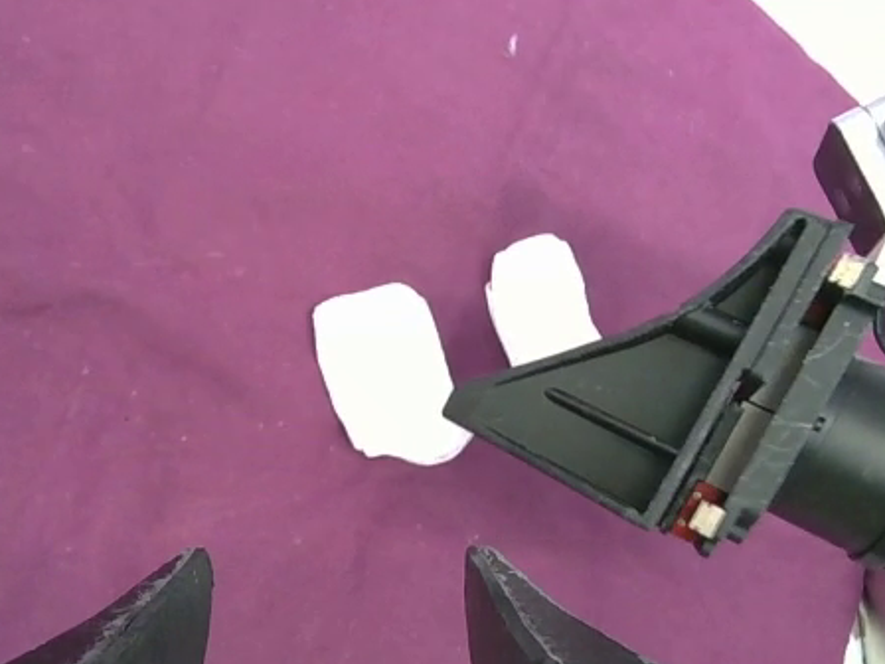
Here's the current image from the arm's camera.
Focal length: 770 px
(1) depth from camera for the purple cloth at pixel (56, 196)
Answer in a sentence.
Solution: From the lens, the purple cloth is about 26.4 centimetres away.
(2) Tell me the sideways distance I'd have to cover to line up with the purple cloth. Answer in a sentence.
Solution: The TCP must translate sideways to align with the purple cloth, by 10.3 centimetres left.
